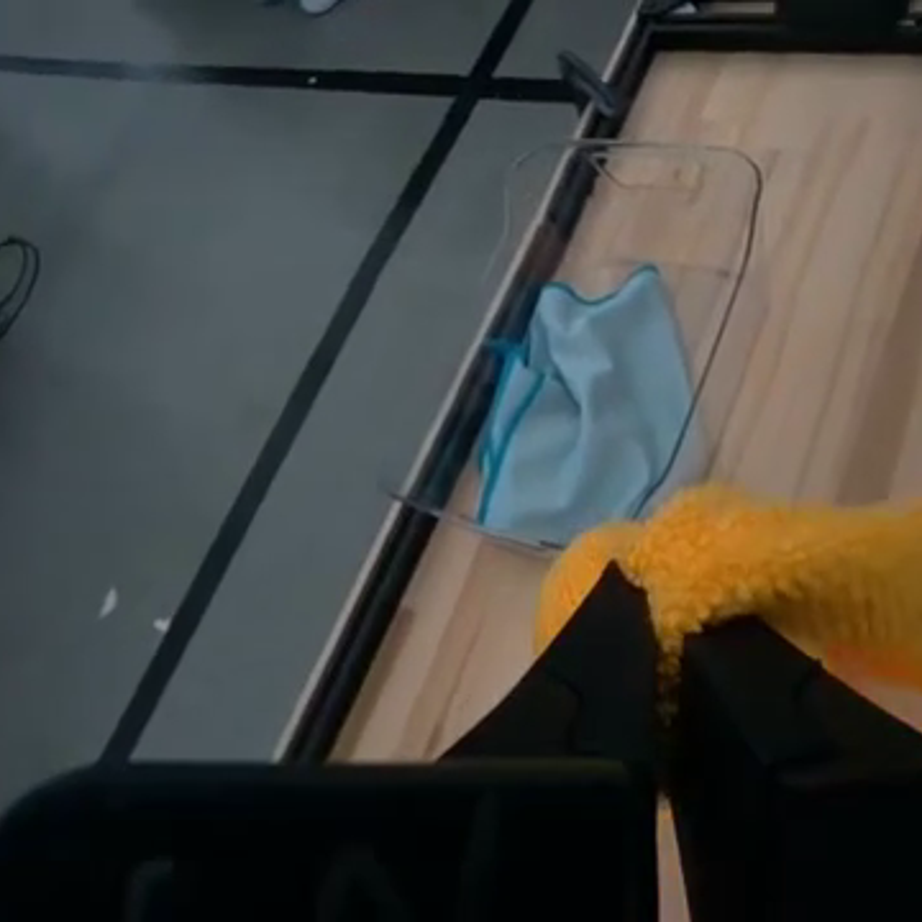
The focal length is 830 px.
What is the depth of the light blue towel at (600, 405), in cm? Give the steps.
Actual size: about 13.6 cm
Endpoints: (486, 428), (692, 388)
Size in pixels = sqrt((692 - 486)^2 + (428 - 388)^2) = 210 px
Depth = focal length * actual size / size in pixels = 830 * 13.6 / 210 = 53.8 cm
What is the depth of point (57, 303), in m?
2.383
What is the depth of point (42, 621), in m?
1.878
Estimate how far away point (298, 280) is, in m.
2.077
